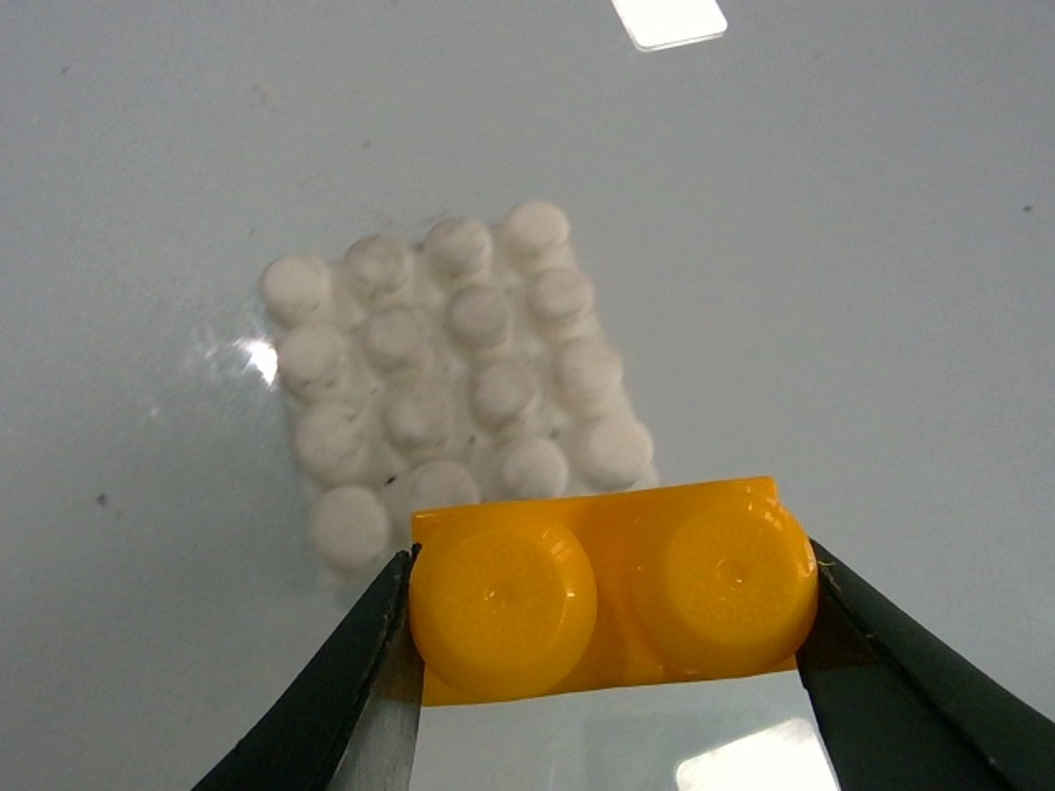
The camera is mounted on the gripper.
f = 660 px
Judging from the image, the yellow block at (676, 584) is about 5.5 cm long.
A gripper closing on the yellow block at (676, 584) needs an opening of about 2.8 cm.
